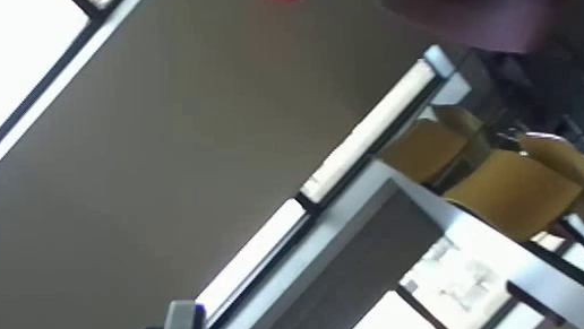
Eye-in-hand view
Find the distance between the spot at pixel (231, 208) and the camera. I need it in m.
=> 3.674 meters or so.
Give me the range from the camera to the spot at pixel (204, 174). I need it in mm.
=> Its depth is about 3581 millimeters.
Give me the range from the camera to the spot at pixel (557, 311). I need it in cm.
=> About 303.4 centimeters.
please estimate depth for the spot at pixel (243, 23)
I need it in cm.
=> It's 346.5 centimeters away.
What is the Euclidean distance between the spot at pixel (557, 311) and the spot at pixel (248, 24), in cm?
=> That's roughly 176.7 centimeters.
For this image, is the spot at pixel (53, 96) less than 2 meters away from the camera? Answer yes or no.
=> No.
